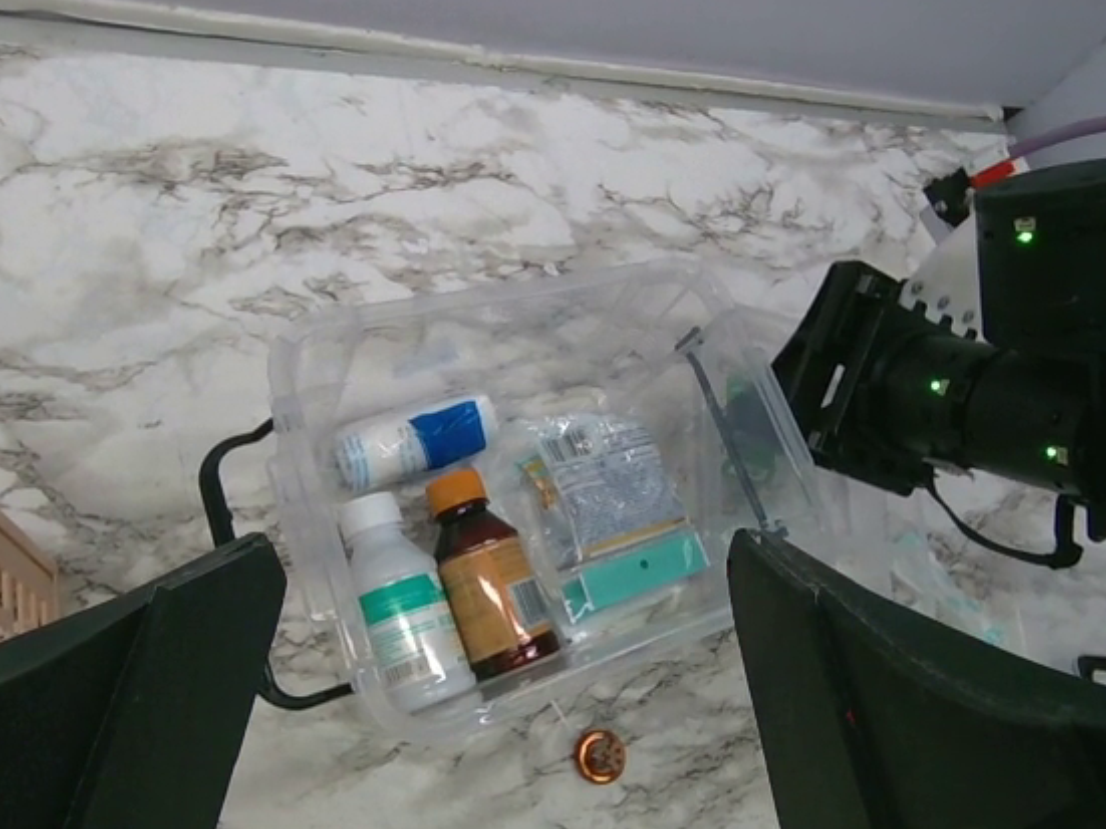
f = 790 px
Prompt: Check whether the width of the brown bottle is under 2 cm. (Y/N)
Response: N

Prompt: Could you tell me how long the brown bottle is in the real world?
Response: Approximately 9.9 cm.

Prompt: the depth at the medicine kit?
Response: I'd estimate 40.6 cm.

